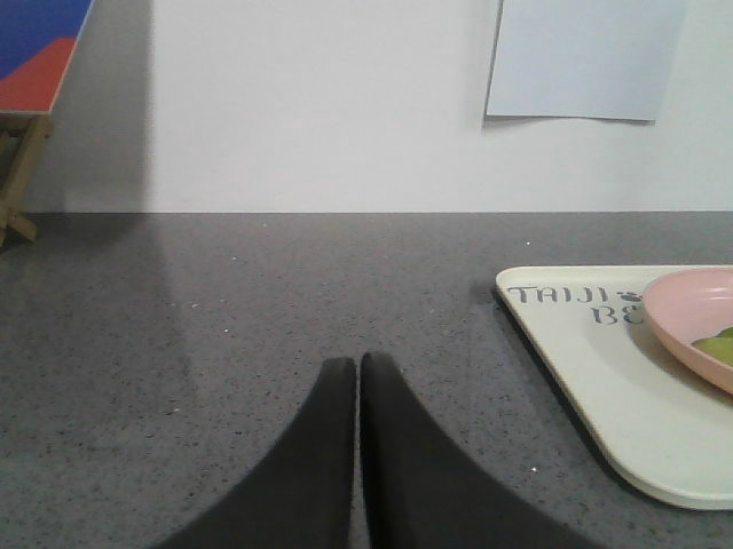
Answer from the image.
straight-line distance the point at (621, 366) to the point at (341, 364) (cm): 32.7
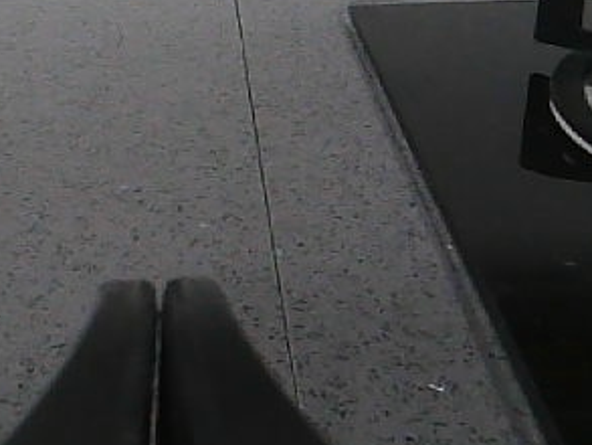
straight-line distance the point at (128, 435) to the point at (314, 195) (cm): 29.3
